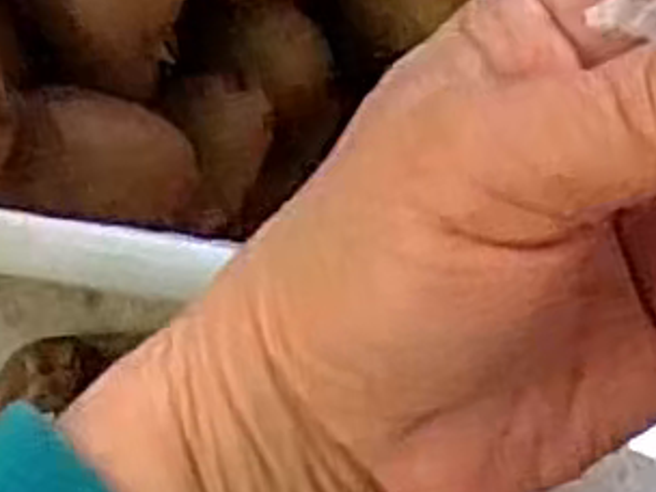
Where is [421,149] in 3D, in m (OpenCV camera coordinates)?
(0.014, -0.014, 0.209)

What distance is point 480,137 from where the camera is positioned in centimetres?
20.6

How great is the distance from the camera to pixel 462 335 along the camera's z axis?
21.5cm

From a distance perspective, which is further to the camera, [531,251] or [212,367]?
[212,367]

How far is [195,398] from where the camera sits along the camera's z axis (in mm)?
235

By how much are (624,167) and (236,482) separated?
8.2 centimetres

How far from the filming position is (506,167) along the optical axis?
0.673 feet

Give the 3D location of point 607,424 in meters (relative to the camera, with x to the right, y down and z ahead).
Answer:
(0.049, 0.031, 0.251)

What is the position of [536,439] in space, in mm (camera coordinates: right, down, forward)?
(35, 33, 243)

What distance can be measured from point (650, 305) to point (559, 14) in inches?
2.25

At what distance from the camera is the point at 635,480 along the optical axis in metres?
0.639

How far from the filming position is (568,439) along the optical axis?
247 millimetres

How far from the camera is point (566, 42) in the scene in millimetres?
232

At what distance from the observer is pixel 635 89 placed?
199mm

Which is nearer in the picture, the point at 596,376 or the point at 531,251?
the point at 531,251

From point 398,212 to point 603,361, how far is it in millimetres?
59

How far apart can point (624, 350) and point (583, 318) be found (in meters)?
0.011

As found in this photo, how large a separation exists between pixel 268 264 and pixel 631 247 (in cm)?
6.9

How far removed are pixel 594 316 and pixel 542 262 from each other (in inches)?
1.67

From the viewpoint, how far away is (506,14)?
238mm
